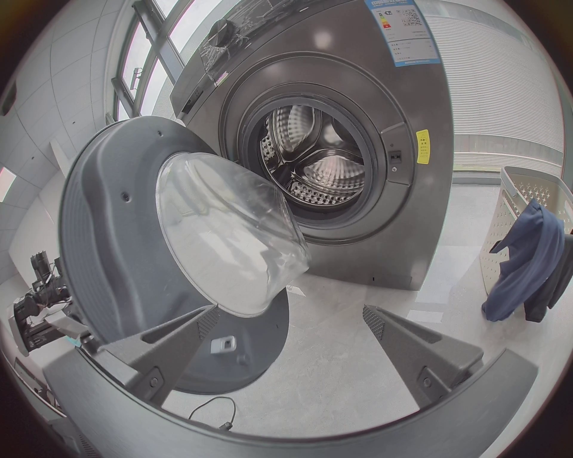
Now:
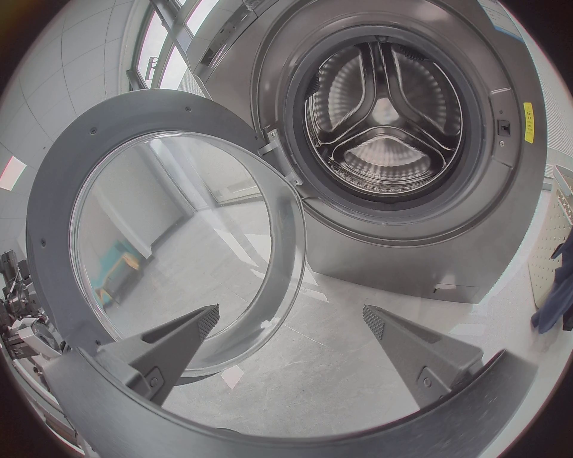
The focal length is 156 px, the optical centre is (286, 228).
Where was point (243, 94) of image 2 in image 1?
[215, 138]
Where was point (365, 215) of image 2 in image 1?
[305, 223]
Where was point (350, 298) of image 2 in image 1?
[311, 287]
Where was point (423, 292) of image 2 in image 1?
[367, 281]
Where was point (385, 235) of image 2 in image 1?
[321, 236]
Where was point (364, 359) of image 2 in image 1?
[320, 334]
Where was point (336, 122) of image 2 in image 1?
[294, 145]
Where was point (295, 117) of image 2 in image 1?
[250, 158]
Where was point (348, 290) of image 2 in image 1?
[310, 281]
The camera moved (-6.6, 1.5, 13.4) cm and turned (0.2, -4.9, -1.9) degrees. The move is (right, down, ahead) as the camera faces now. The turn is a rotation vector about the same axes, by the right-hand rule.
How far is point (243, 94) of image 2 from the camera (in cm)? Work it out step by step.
Same point in image 1: (215, 138)
Lens distortion: too large to triangulate
Estimated depth ~ 23.3 cm
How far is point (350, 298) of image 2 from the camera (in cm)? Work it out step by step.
Same point in image 1: (311, 287)
Lens distortion: too large to triangulate
Estimated depth ~ 48.0 cm
